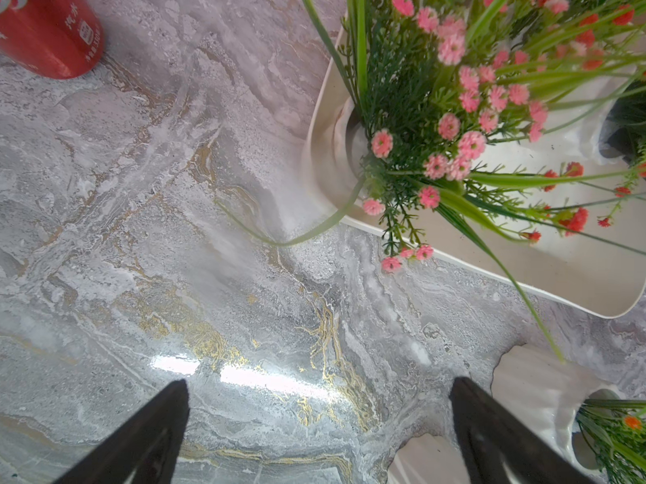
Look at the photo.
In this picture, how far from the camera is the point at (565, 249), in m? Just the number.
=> 0.340
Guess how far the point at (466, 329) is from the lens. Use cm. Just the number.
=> 31.6
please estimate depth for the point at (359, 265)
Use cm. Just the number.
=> 27.9
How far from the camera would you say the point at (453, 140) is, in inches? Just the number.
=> 4.9
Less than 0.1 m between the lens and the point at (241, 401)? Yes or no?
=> no
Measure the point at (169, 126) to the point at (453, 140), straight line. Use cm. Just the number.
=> 22.3
